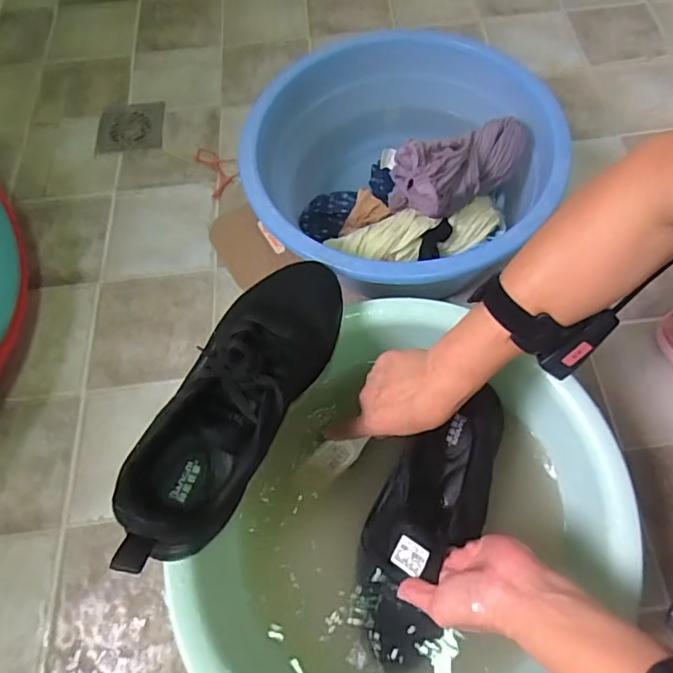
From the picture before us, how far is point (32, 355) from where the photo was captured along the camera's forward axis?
0.73m

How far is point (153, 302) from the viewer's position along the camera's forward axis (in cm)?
73.9

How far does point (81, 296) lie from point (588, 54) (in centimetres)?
89.1

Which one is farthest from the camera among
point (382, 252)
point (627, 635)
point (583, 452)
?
point (382, 252)

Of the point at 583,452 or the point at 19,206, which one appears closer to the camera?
the point at 583,452

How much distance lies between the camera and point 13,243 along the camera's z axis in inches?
27.20

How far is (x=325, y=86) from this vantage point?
27.57 inches

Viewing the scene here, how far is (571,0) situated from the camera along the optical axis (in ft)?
3.02

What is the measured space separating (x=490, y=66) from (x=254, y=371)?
1.647 ft

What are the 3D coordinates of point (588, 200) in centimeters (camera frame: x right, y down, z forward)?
(17.2, -9.4, 35.0)

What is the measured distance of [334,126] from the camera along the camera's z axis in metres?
0.75

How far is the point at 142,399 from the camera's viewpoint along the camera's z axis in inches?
26.96

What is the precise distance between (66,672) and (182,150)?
26.26 inches

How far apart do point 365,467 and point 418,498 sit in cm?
6.8

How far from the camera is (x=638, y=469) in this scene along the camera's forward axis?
58.2 centimetres

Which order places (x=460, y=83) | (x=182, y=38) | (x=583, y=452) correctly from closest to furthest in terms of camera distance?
(x=583, y=452) < (x=460, y=83) < (x=182, y=38)

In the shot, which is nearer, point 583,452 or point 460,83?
point 583,452

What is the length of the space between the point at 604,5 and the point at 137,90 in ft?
2.74

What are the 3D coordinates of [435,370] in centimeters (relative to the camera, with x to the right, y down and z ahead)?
(8.2, 2.5, 44.1)

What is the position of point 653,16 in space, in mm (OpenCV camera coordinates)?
(570, -577, 885)

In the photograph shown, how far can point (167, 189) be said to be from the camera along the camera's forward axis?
2.697ft

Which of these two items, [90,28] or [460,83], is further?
[90,28]

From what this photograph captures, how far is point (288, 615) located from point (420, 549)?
138 millimetres
